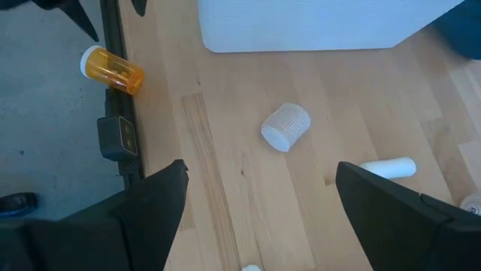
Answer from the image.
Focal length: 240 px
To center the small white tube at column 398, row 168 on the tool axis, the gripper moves 212 mm right and 108 mm down.
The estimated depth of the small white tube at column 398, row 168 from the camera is 338 mm.
